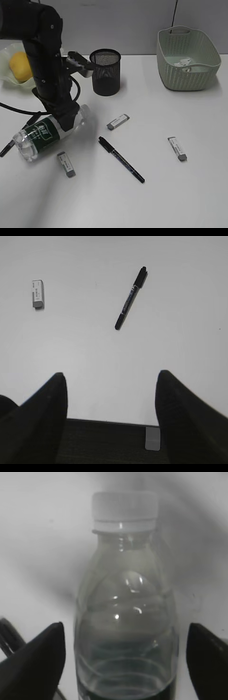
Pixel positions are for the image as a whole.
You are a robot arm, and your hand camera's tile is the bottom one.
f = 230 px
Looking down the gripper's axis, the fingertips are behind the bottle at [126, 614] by 35 millimetres.
